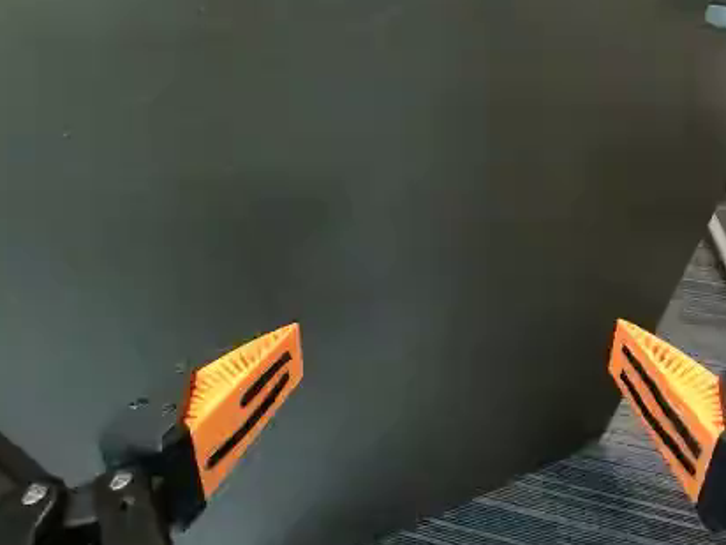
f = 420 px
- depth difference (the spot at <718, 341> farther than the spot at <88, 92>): 85 centimetres
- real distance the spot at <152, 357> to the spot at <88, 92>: 26 centimetres
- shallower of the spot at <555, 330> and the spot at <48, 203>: the spot at <48, 203>
